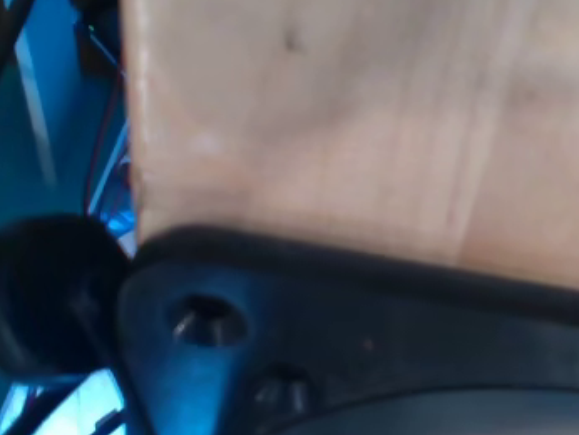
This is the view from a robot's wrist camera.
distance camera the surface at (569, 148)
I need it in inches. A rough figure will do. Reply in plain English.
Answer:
The distance between the lens and the surface at (569, 148) is 4 in.
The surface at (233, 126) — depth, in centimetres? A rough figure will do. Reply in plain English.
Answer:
The camera sees the surface at (233, 126) at a depth of 11 cm.
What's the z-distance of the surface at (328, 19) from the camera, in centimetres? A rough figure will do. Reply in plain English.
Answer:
The surface at (328, 19) is at a depth of 10 cm.
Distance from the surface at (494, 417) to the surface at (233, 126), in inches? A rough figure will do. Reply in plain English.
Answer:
distance from the surface at (233, 126) to the surface at (494, 417) is roughly 2 in
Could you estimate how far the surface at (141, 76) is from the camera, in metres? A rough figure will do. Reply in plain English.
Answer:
From the lens, the surface at (141, 76) is about 0.11 m away.
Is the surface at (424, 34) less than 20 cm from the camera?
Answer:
Yes
